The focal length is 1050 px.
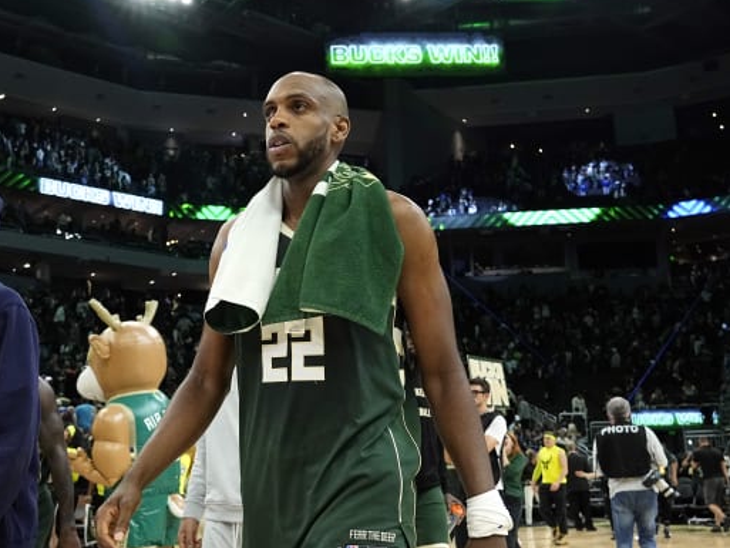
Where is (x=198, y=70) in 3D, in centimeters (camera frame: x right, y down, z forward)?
(-592, -723, 3705)

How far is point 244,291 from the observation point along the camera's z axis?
256cm

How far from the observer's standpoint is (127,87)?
35252 millimetres

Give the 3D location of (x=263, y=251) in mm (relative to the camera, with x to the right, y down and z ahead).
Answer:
(-256, -58, 2654)

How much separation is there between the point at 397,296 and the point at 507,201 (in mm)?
33217

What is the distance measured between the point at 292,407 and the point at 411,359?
0.55m

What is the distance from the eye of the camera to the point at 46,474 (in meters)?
5.85

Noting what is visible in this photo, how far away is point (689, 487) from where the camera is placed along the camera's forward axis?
1952 cm

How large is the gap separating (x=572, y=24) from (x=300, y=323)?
3504 cm

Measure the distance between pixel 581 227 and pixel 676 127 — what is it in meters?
5.45

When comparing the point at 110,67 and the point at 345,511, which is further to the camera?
the point at 110,67

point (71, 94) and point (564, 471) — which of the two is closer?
point (564, 471)

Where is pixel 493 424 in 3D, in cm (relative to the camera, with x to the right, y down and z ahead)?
(105, 124, 870)

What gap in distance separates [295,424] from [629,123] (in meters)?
37.5

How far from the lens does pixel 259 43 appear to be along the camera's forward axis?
118ft

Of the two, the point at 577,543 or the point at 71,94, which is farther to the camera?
the point at 71,94

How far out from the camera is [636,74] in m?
36.3

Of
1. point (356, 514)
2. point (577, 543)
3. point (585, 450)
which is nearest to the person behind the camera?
point (356, 514)

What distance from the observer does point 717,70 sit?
35397 millimetres

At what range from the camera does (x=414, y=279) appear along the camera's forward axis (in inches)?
105

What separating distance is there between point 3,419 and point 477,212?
33.1m

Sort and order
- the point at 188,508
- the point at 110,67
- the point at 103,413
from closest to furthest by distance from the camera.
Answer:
the point at 188,508 → the point at 103,413 → the point at 110,67

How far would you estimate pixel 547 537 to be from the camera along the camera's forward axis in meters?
17.0
